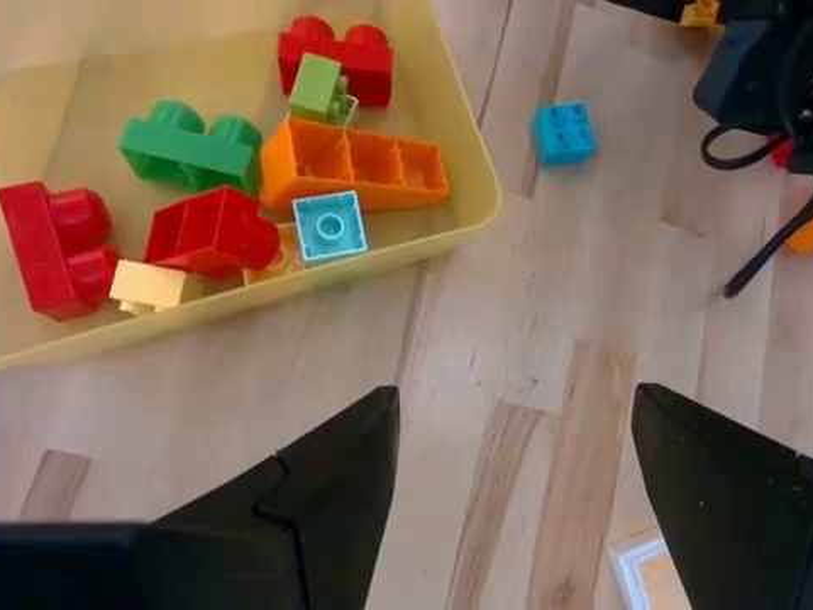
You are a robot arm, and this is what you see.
Operator: If the little red block at x=58, y=222 and the small blue block at x=563, y=136 traded places, would the little red block at x=58, y=222 end up to the left or right of the small blue block at x=563, y=136?
Robot: Right
Operator: If you cut the photo in half but wanted to keep the little red block at x=58, y=222, which half would you throw away, right or left?
Robot: Right
Operator: Where, left or right, would the yellow bin at x=48, y=68 be in a top-bottom flipped copy of the picture?
Robot: Left
